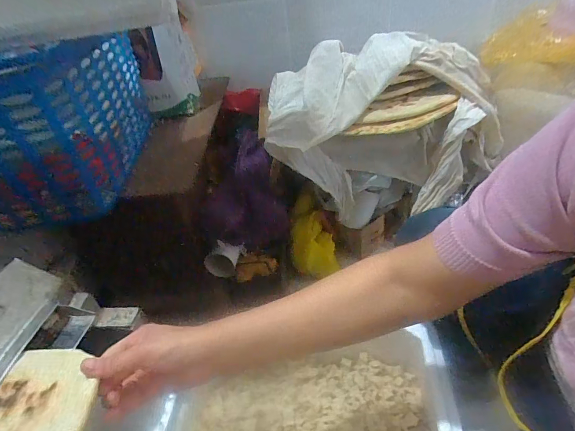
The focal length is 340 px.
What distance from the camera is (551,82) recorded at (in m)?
0.767

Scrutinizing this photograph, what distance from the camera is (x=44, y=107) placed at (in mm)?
438

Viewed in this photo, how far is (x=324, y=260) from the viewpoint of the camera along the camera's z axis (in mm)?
1085

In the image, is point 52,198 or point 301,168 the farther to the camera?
point 301,168

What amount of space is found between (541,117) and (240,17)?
0.914m

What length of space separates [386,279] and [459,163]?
0.568m

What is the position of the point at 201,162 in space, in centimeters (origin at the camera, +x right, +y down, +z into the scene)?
(-20.7, -12.8, 83.0)

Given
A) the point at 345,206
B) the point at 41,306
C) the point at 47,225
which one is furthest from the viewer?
the point at 345,206

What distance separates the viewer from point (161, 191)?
0.742m

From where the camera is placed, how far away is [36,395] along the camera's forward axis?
333mm

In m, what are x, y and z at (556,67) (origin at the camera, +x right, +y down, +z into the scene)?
(0.616, -0.339, 0.757)

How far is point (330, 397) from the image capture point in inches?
23.42

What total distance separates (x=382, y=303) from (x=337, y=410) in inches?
12.11

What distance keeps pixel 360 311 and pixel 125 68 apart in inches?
24.84

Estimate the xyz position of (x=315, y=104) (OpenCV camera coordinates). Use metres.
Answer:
(0.065, -0.249, 0.759)

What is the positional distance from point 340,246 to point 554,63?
2.320ft

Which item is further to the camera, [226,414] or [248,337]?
[226,414]

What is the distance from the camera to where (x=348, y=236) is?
107.5 cm

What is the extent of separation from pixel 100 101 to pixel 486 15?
3.656ft

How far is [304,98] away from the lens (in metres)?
0.763

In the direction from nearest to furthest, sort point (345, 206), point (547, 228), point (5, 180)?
point (547, 228) < point (5, 180) < point (345, 206)

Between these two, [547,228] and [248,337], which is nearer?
[547,228]

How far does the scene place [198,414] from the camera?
1.828ft
